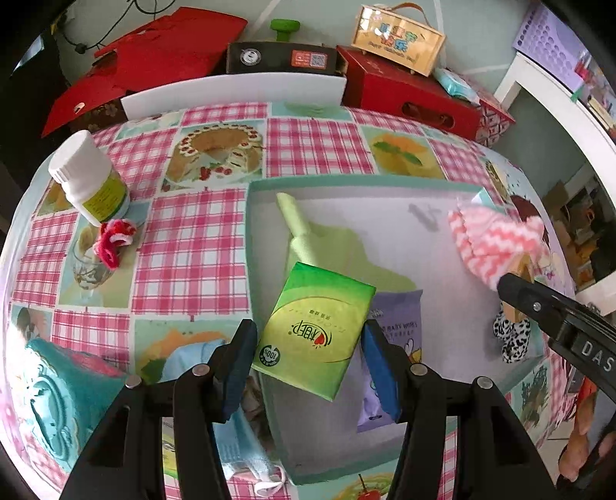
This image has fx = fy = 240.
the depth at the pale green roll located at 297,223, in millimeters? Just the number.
183
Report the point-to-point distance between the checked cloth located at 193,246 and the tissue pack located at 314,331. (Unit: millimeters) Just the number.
136
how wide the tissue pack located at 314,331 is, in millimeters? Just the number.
45
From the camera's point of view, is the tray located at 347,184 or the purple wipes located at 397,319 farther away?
tray
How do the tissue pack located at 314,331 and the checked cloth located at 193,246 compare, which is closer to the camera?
tissue pack
